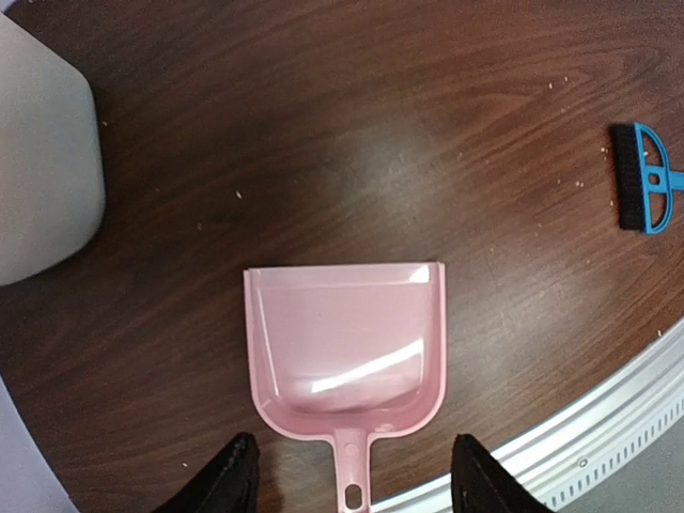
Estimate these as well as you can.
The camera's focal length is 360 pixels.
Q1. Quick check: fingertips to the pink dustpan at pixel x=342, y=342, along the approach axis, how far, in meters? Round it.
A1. 0.16 meters

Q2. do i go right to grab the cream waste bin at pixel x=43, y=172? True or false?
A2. False

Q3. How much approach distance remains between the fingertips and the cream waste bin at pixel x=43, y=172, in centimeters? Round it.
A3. 12 centimeters

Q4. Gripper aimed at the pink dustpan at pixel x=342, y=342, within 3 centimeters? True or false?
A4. False

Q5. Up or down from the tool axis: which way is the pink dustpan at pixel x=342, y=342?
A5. Down

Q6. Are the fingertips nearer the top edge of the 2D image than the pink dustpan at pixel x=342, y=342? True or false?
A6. False

